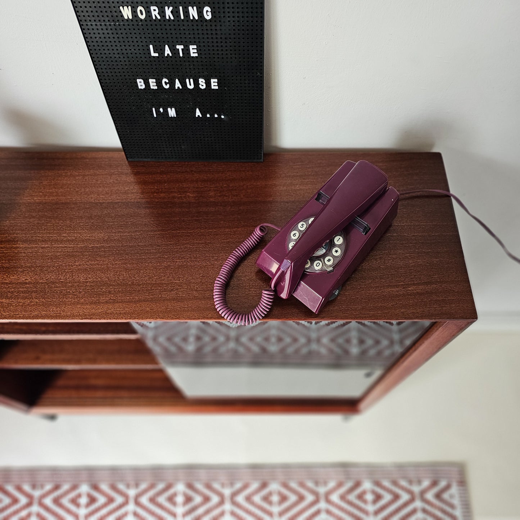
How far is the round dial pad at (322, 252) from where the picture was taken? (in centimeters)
85.5 centimeters

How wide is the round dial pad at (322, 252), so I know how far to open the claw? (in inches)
3.0 inches

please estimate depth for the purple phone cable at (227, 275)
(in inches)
34.4 inches

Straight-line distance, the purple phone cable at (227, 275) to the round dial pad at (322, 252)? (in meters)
0.132 meters

